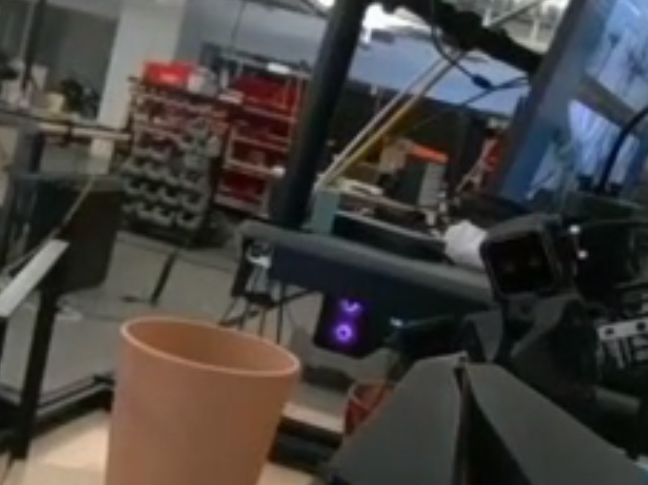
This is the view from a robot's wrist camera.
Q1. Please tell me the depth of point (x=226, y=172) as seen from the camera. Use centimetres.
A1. 475.4 cm

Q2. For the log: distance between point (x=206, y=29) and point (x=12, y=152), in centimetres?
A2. 120.2 cm

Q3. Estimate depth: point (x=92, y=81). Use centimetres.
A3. 500.0 cm

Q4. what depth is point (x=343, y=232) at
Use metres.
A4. 1.331 m

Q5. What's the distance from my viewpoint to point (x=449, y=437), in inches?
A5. 3.2 in

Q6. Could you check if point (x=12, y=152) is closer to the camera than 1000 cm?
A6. yep

